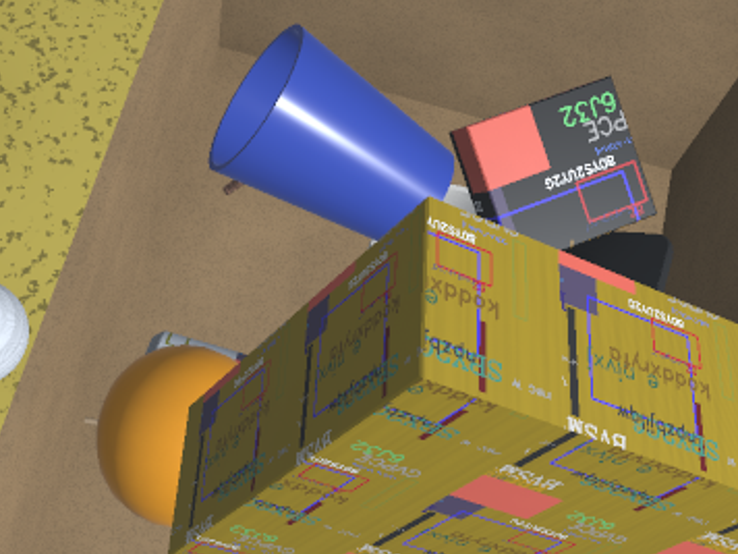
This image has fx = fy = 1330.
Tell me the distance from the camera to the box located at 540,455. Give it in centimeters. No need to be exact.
41 centimeters
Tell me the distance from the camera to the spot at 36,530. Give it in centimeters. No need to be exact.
63 centimeters
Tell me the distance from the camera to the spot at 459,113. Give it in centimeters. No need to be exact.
81 centimeters
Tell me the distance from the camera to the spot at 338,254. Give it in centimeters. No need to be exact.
76 centimeters
